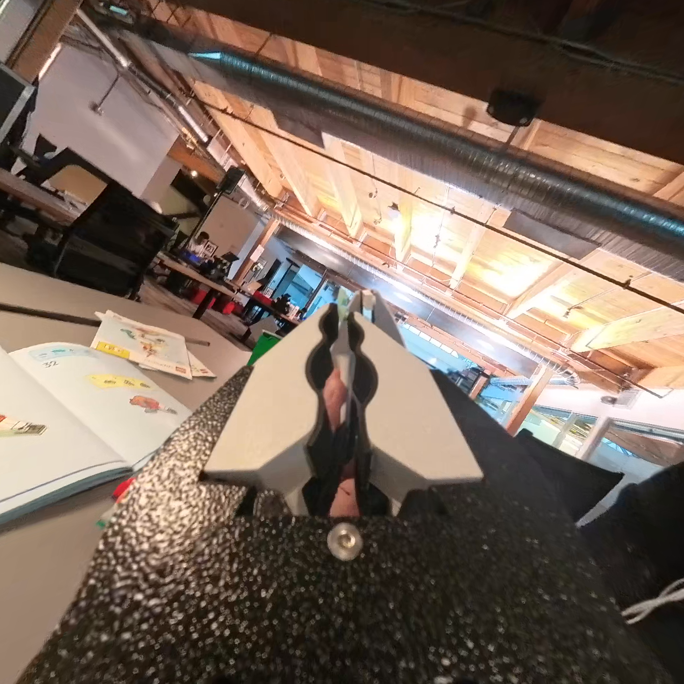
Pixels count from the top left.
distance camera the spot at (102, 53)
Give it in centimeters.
390.9 centimeters
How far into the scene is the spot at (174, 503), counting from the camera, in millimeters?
58 millimeters
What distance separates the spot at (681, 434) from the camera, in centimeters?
371.3 centimeters
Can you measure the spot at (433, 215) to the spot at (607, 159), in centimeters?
231.6 centimeters
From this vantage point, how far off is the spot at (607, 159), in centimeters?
242.5 centimeters
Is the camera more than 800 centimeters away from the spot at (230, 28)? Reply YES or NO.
NO
